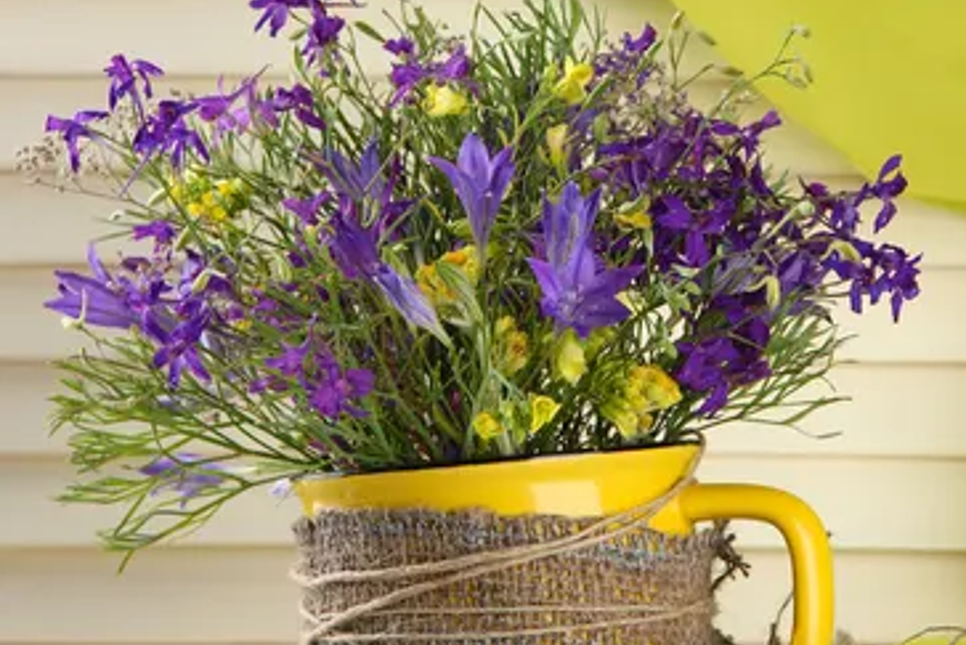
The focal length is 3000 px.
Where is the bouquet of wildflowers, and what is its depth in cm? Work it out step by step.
Pixel: (436, 256)
Opposite edges: (62, 287), (890, 216)
Size in pixels = √((890 − 62)² + (287 − 216)²) = 831 px
Actual size ≈ 18.8 cm
Distance = focal length × actual size ÷ size in pixels = 3000 × 18.8 ÷ 831 = 67.9 cm
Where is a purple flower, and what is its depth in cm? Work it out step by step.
Pixel: (577, 266)
Opposite edges: (563, 189), (590, 333)
Size in pixels = √((590 − 563)² + (333 − 189)²) = 147 px
Actual size ≈ 3.1 cm
Distance = focal length × actual size ÷ size in pixels = 3000 × 3.1 ÷ 147 = 63.3 cm
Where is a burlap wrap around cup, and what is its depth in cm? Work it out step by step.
Pixel: (513, 601)
Opposite edges: (295, 574), (725, 638)
Size in pixels = √((725 − 295)² + (638 − 574)²) = 435 px
Actual size ≈ 9.6 cm
Distance = focal length × actual size ÷ size in pixels = 3000 × 9.6 ÷ 435 = 66.2 cm
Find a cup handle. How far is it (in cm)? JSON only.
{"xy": [805, 614], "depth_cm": 67.6}
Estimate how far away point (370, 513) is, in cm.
66.3
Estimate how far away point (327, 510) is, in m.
0.674
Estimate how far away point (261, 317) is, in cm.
67.3
